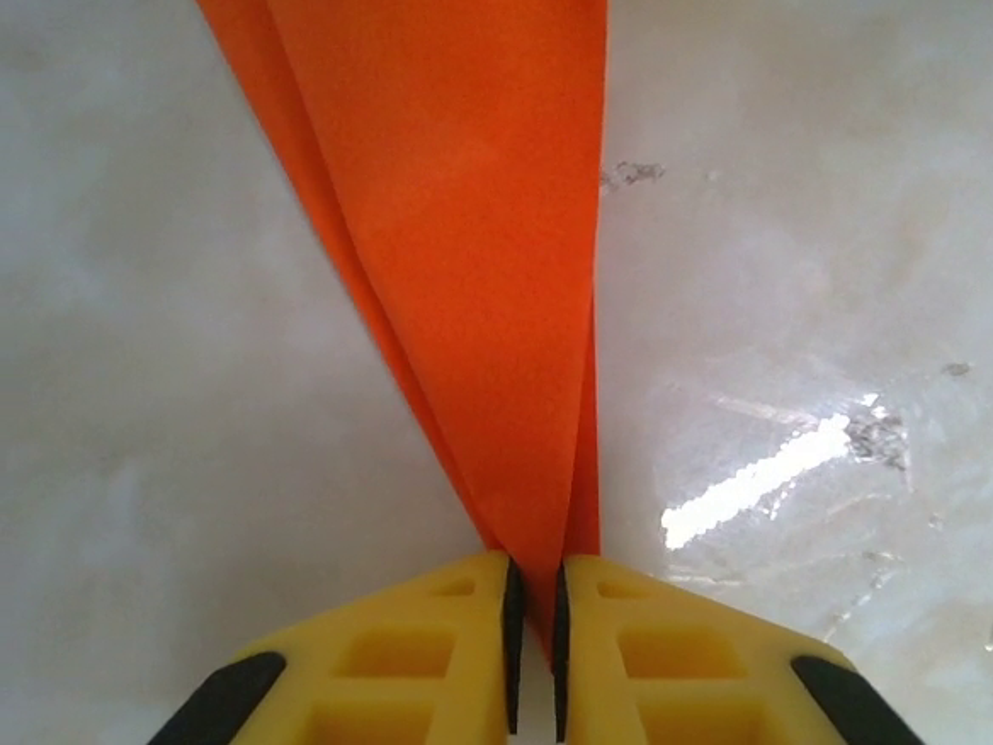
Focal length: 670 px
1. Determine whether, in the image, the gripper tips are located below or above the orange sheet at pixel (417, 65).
below
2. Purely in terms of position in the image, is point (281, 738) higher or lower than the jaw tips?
lower
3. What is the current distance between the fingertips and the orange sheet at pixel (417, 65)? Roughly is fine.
approx. 7cm
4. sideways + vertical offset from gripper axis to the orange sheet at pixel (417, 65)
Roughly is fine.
left 2cm, up 7cm
